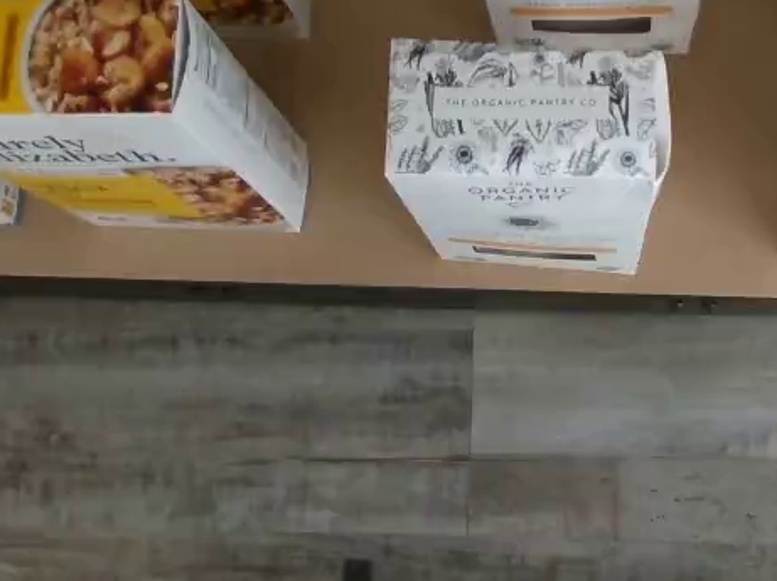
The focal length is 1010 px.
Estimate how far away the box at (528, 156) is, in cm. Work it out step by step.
Physical size ≈ 12.2 cm
Edge pixels: (389, 149), (668, 164)
Apparent size = √((668 − 389)² + (164 − 149)²) = 279 px
Depth = focal length × physical size / apparent size = 1010 × 12.2 / 279 = 44.2 cm
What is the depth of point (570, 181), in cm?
44.4
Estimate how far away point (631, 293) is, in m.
0.612
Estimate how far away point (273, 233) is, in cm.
62.9
